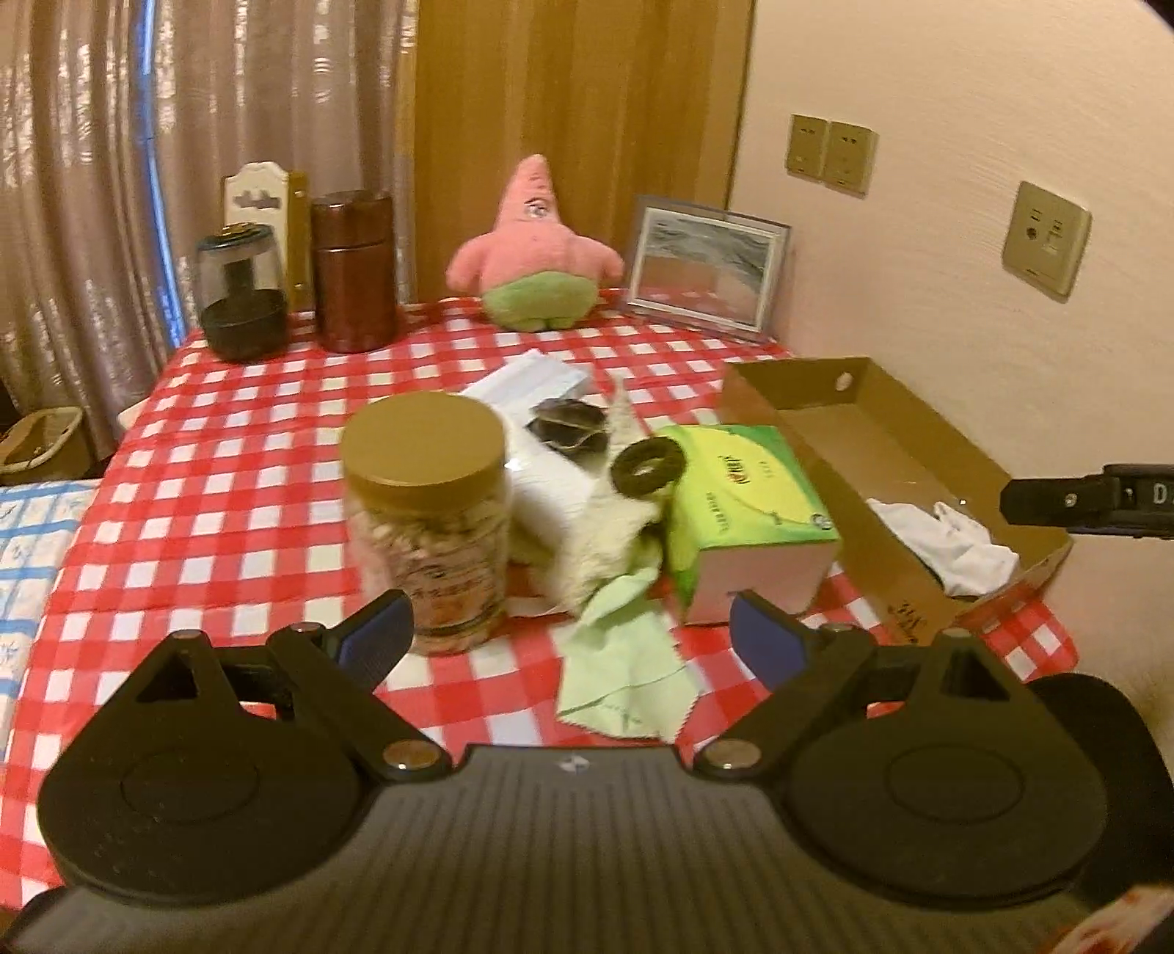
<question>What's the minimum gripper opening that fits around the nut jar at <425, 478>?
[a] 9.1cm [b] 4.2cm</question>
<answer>[a]</answer>
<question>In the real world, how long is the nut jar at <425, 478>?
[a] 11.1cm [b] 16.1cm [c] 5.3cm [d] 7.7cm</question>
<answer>[b]</answer>
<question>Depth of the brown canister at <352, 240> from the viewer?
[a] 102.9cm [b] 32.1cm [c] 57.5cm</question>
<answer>[c]</answer>
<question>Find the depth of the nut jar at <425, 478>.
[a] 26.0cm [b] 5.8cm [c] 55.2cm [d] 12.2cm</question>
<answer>[a]</answer>
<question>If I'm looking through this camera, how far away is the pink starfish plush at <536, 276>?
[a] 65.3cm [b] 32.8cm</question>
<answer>[a]</answer>
